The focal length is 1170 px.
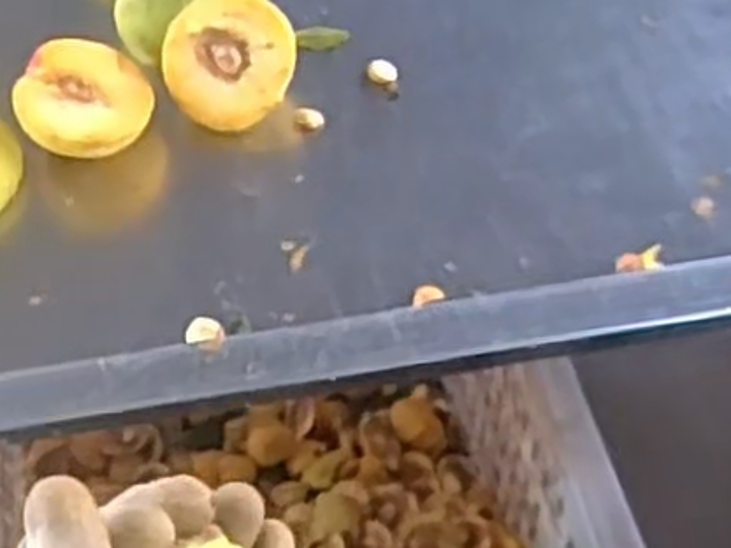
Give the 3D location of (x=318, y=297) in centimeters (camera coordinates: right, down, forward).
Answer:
(-2.0, 1.0, 49.4)

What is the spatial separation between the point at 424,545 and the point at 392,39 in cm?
31.3

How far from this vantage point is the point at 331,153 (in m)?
0.54

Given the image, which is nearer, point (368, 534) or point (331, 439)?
point (368, 534)

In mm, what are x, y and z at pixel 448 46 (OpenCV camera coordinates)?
(40, -110, 571)

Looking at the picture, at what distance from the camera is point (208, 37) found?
52.4 cm

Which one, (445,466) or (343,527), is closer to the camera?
(343,527)

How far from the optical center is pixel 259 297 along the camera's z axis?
49.3 cm

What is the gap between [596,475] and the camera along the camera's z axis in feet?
1.93

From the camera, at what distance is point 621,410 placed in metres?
0.97

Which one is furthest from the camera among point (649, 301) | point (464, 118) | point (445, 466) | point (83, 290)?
point (445, 466)

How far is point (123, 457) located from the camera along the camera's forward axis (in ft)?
2.75

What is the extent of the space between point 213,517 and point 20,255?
214mm

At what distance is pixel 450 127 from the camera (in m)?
0.55

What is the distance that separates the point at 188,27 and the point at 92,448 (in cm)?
40.8

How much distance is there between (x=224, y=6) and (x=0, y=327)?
175mm

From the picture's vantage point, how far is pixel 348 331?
42.8cm

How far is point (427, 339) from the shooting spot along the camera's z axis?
0.43 m

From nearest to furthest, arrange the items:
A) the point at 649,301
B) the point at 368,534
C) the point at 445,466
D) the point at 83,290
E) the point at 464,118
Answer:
1. the point at 649,301
2. the point at 83,290
3. the point at 464,118
4. the point at 368,534
5. the point at 445,466

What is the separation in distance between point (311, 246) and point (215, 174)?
6.3 cm

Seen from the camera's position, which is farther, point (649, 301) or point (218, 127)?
point (218, 127)

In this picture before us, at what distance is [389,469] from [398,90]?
33.8cm

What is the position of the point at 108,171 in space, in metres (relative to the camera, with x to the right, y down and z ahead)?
(-0.121, -0.048, 0.541)
